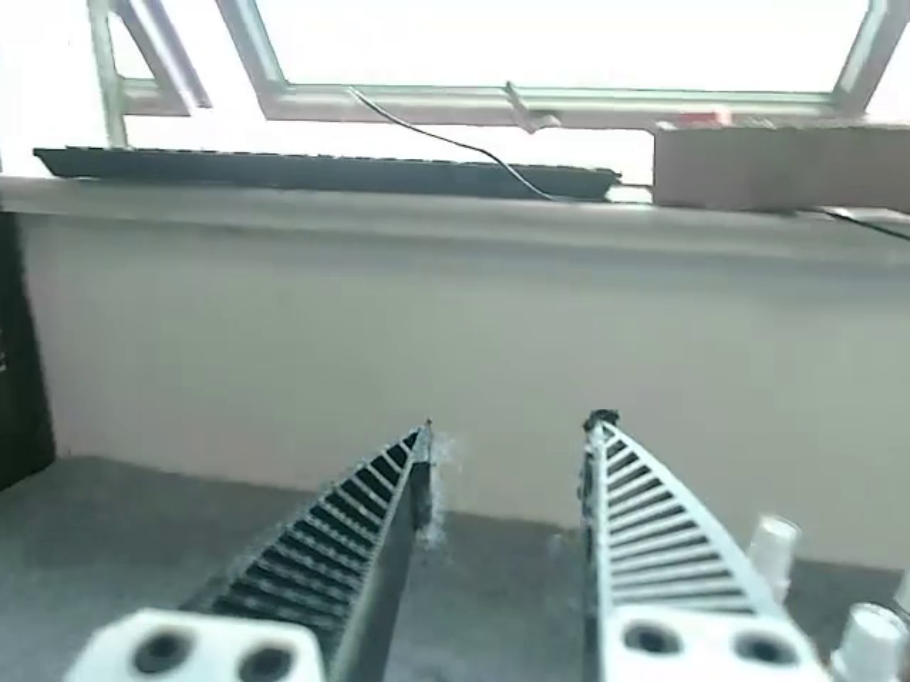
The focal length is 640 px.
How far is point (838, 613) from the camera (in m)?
0.416
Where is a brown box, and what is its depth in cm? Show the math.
Location: (777, 164)
Edges: (781, 128), (781, 212)
Size in pixels = 212 - 128 = 84 px
Actual size ≈ 5.4 cm
Distance from the camera = focal length · actual size / size in pixels = 640 · 5.4 / 84 = 41.1 cm
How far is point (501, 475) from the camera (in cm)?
54.9
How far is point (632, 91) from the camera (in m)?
0.885
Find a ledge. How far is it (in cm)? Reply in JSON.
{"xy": [285, 199], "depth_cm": 48.7}
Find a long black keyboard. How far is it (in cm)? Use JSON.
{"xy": [314, 166], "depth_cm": 47.4}
